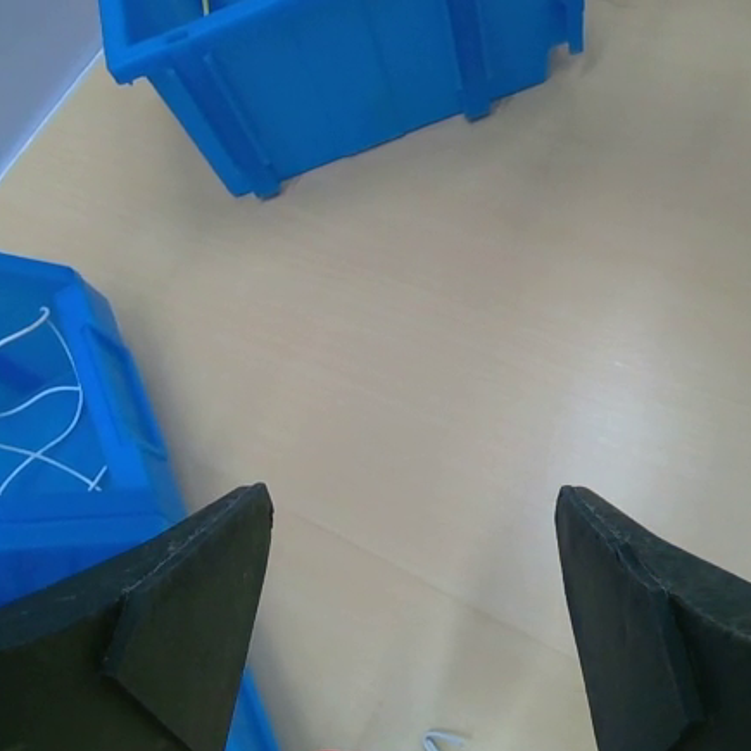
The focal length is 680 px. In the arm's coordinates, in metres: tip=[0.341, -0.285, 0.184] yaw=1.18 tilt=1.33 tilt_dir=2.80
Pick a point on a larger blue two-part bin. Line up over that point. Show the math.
Larger blue two-part bin: pixel (282, 87)
Where the gripper would land: (503, 617)
Error right in the image ≈ -0.095 m
Error up in the image ≈ 0.264 m
Image right, in the arm's axes = (cos(yaw), sin(yaw)) = (cos(1.18), sin(1.18)) = (0.381, 0.925)
Image up, in the arm's axes = (-sin(yaw), cos(yaw)) = (-0.925, 0.381)
Move = error right × image right + error up × image up = -0.095 × (0.381, 0.925) + 0.264 × (-0.925, 0.381) = (-0.280, 0.013) m
New position = tip + move = (0.341, -0.285) + (-0.280, 0.013) = (0.061, -0.272) m
Length of the move = √((-0.280)² + 0.013²) = 0.280 m
Lined up before moving (within 0.02 m)? 0.280 ≥ 0.02, so no
